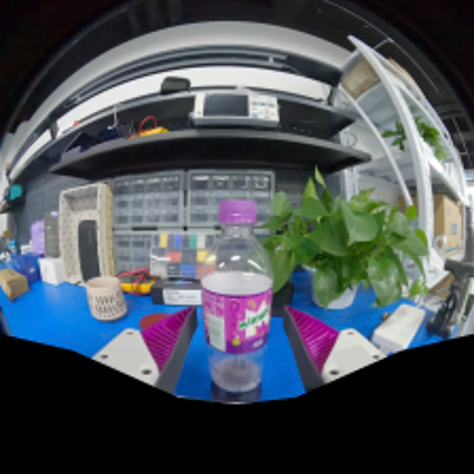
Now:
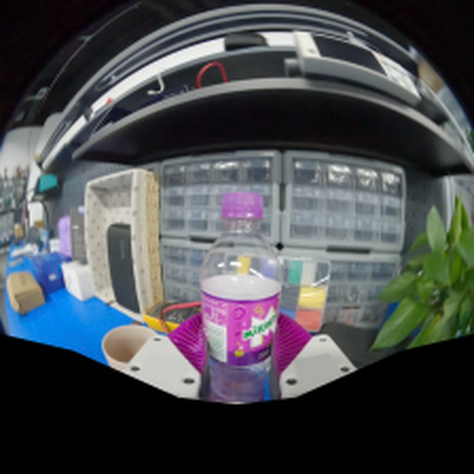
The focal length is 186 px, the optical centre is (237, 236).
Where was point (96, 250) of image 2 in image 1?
[66, 244]
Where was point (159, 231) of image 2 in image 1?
[112, 225]
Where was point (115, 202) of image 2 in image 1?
[80, 206]
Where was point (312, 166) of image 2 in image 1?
[203, 177]
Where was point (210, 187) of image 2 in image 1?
[143, 194]
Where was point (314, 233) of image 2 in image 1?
[205, 218]
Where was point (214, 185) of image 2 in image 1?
[146, 193]
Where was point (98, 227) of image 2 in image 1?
[67, 226]
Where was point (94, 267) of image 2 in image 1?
[64, 258]
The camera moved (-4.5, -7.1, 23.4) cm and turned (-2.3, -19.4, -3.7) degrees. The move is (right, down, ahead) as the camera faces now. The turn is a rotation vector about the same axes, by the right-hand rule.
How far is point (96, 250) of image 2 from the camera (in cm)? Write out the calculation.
Match in image 1: (66, 244)
Lens distortion: too large to triangulate
Estimated depth ≈ 43.6 cm
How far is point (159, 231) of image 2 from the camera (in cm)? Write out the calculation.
Match in image 1: (112, 225)
Lens distortion: too large to triangulate
Estimated depth ≈ 41.7 cm
